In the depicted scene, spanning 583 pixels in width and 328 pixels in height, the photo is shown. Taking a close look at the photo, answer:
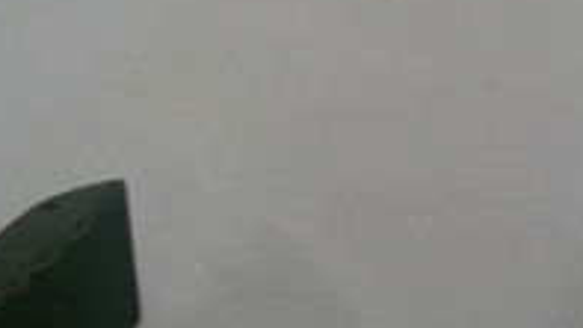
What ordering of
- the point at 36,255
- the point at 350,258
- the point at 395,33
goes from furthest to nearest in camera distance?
the point at 395,33 → the point at 350,258 → the point at 36,255

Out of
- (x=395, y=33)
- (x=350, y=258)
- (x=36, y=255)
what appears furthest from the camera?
(x=395, y=33)

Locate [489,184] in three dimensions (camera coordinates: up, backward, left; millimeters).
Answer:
(-4, -114, -36)

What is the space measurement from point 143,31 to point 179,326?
0.064m

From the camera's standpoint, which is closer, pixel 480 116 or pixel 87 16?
pixel 480 116

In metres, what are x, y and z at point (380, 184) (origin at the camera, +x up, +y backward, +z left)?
(-0.004, -0.117, -0.016)

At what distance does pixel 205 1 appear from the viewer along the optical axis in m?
0.142

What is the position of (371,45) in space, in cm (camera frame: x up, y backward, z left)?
(2.4, -13.2, -1.7)

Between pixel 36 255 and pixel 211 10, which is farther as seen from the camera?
pixel 211 10

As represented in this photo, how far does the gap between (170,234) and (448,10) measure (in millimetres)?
73

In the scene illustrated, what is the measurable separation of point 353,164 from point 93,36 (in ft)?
0.207

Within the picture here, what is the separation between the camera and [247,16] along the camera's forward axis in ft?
0.457

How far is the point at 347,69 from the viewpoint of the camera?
130 millimetres

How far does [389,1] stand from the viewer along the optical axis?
0.450ft

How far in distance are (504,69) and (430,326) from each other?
54mm

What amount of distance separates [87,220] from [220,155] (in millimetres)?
46

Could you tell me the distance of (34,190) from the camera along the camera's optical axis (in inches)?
4.92

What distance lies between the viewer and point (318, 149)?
4.80 inches

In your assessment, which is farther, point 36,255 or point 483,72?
point 483,72

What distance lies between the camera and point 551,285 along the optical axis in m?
0.104

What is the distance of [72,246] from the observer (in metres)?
0.075

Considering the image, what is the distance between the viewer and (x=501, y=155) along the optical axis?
0.117 m
